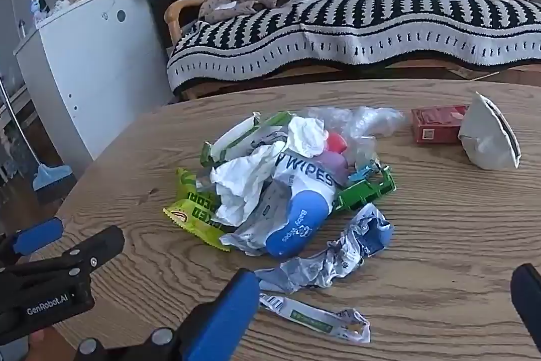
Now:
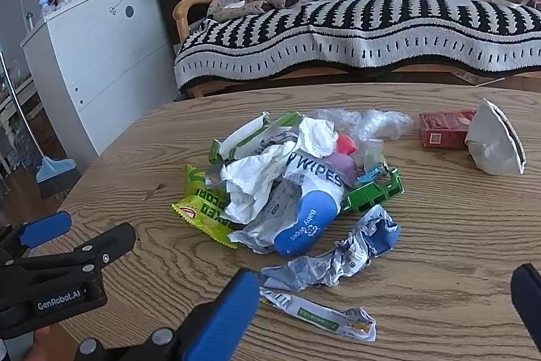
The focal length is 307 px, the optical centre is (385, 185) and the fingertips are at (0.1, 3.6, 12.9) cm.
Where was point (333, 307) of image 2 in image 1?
[327, 308]
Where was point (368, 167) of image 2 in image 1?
[360, 165]
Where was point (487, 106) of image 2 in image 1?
[480, 100]
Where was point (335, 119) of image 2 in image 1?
[326, 118]
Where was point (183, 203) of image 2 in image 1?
[175, 207]
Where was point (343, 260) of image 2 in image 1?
[335, 261]
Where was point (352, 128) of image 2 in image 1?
[343, 126]
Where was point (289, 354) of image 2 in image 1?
[284, 357]
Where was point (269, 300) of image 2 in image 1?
[263, 303]
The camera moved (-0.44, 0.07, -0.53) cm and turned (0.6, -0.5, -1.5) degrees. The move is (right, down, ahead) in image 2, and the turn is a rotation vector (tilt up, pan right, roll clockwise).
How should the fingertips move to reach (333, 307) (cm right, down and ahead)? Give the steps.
In image 1: (327, 308)
Lens distortion: small
Corrected for the turn = (327, 308) rotated by (-0.6, 0.5, 1.5) degrees = (326, 310)
Disparity in x = 326 - 333 = -7 px, too small to triangulate
Depth by eye ≈ 23.2 cm
Right of the camera ≈ -4.2 cm
Down from the camera ≈ 9.8 cm
From the fingertips = (right, down, depth) - fingertips = (-4.2, 9.8, 23.2) - (0.1, 3.6, 12.9) = (-4.3, 6.2, 10.3) cm
Between the fingers? no
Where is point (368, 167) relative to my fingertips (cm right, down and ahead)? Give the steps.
In image 1: (360, 165)
Lens distortion: small
Corrected for the turn = (360, 165) rotated by (-0.6, 0.5, 1.5) degrees = (363, 168)
Disparity in x = 363 - 368 = -5 px, too small to triangulate
Depth by eye ≈ 31.2 cm
Right of the camera = (x - centre x) × depth / focal length = (368 - 385) × 31.2 / 307 = -1.7 cm
Down from the camera = (y - centre y) × depth / focal length = (167 - 185) × 31.2 / 307 = -1.8 cm
From the fingertips = (right, down, depth) - fingertips = (-1.7, -1.8, 31.2) - (0.1, 3.6, 12.9) = (-1.8, -5.4, 18.3) cm
Between the fingers? no
